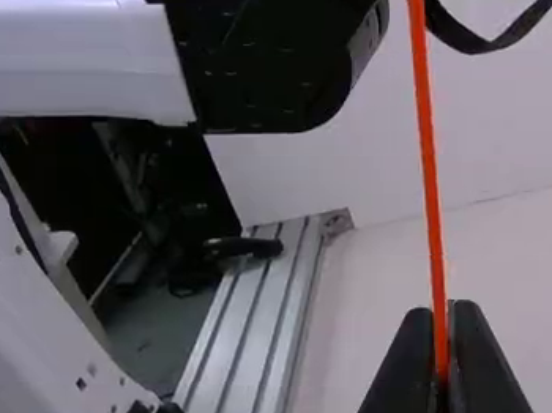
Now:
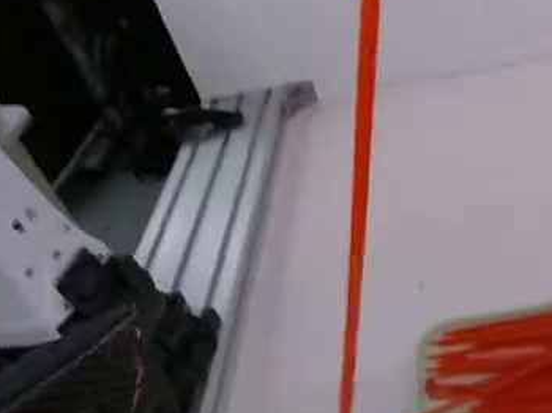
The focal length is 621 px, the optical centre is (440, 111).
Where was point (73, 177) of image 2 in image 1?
[108, 291]
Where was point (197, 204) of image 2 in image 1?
[238, 336]
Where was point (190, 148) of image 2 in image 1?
[231, 277]
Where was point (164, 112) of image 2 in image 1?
[207, 242]
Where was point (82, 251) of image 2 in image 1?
[136, 404]
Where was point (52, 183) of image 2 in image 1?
[90, 300]
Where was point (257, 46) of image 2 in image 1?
[298, 176]
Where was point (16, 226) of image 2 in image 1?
[79, 383]
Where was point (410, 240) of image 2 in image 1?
hidden
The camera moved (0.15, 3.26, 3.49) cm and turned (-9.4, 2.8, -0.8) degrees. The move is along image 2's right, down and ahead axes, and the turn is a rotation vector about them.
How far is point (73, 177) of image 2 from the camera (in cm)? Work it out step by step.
In image 1: (108, 291)
Lens distortion: small
Without the rotation = (108, 291) rotated by (9.4, -2.8, 0.8) degrees = (78, 183)
Parallax in y = 183 - 177 = 6 px, too small to triangulate
Depth ≈ 206.9 cm
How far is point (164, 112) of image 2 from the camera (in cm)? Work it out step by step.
In image 1: (207, 242)
Lens distortion: small
Without the rotation = (207, 242) rotated by (9.4, -2.8, 0.8) degrees = (176, 136)
Parallax in y = 136 - 112 = 24 px
Pixels from centre = 136 - 111 = 25 px
Depth = (focal length × move down - pixels from centre × move ahead) / parallax = (621 × 3.26 - 25 × 3.49) / 24 = (2024.46 - 87.25) / 24 = 1937.21 / 24 = 80.7 cm
